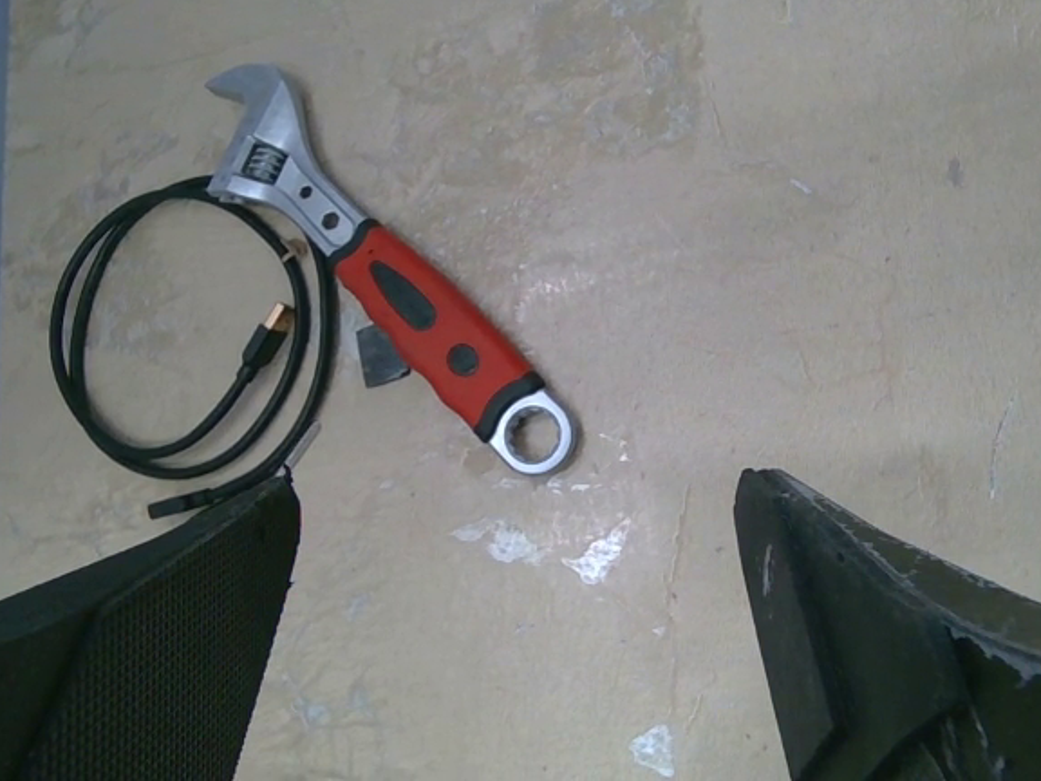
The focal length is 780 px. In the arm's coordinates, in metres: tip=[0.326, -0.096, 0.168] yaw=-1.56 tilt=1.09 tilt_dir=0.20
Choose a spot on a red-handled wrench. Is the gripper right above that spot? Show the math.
Red-handled wrench: at (465, 357)
Where the gripper would land: (681, 501)
Error right in the picture ≈ -0.081 m
Error up in the picture ≈ 0.057 m
Picture right, in the arm's axes = (cos(yaw), sin(yaw)) = (cos(-1.56), sin(-1.56)) = (0.011, -1.000)
Picture up, in the arm's axes = (-sin(yaw), cos(yaw)) = (1.000, 0.011)
Move = error right × picture right + error up × picture up = -0.081 × (0.011, -1.000) + 0.057 × (1.000, 0.011) = (0.056, 0.082) m
New position = tip + move = (0.326, -0.096) + (0.056, 0.082) = (0.382, -0.014) m
Distance to move = √(0.056² + 0.082²) = 0.099 m
Lined up (within 0.02 m)? 0.099 ≥ 0.02, so no
